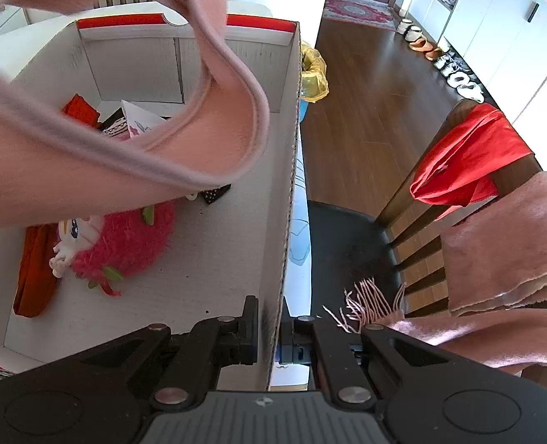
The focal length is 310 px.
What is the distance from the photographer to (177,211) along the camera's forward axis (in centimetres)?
22.9

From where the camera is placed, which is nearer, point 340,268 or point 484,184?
point 484,184

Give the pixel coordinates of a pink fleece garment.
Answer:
(37, 151)

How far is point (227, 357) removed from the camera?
90mm

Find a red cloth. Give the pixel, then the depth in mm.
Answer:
(471, 159), 354 mm

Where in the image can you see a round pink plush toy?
(125, 243)

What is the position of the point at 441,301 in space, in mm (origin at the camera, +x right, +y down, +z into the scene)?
(277, 128, 446)

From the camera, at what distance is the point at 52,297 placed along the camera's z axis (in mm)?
183

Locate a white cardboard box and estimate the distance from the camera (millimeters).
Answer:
(200, 268), 210 millimeters

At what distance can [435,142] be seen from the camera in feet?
1.38

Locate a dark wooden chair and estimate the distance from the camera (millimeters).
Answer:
[350,243], 575 millimeters

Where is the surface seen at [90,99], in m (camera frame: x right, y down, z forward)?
(-0.183, -0.125, 0.256)

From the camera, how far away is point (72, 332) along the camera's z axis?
17.4 cm

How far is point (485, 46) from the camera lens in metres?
1.41

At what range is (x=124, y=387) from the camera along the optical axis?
5.1 cm

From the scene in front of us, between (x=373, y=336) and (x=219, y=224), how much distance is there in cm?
16.6

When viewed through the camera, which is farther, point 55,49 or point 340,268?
point 340,268

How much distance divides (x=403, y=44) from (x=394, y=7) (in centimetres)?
77.1

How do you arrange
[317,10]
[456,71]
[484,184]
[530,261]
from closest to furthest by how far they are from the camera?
[530,261]
[484,184]
[317,10]
[456,71]

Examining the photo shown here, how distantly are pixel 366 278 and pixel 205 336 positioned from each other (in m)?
0.50

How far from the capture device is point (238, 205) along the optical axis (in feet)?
0.78

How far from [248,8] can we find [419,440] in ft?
1.79

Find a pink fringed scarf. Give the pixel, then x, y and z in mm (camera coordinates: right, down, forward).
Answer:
[517, 251], at (289, 32, 282)
